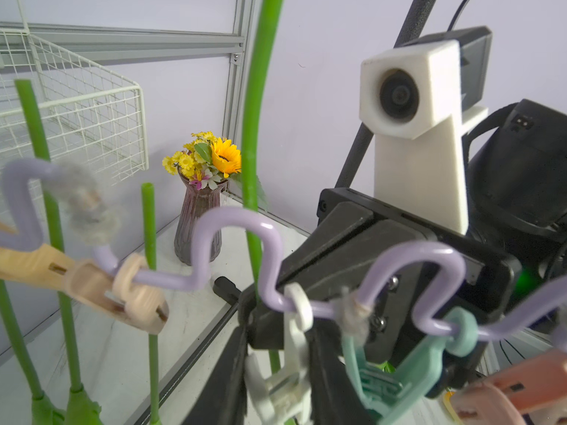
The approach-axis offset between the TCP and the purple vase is thirty-six centimetres.
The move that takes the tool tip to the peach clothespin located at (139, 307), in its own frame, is four centimetres to the left, two centimetres up and one centimetre back.
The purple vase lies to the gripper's left.
